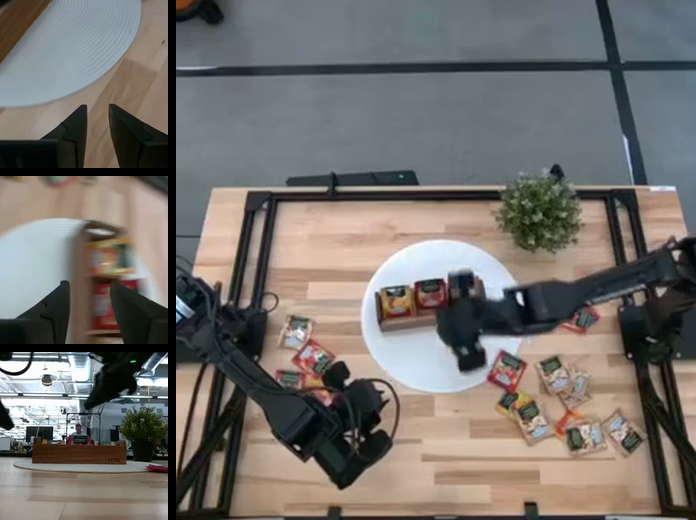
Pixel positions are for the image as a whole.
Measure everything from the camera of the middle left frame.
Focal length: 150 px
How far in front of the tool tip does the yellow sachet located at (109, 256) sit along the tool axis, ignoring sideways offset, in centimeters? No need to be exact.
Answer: 13
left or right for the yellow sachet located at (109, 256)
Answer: right
